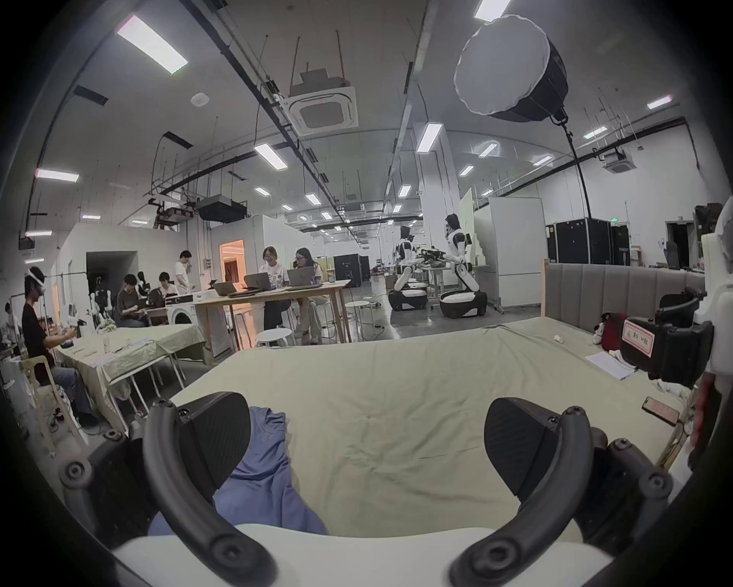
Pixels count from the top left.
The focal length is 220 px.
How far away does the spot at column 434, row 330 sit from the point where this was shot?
263.5cm
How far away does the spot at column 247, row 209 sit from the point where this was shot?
650.7cm
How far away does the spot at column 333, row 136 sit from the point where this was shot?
542.7cm
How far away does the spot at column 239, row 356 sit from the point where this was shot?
107.8cm
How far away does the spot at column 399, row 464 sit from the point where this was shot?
37.4cm
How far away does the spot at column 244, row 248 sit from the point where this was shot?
645.0cm
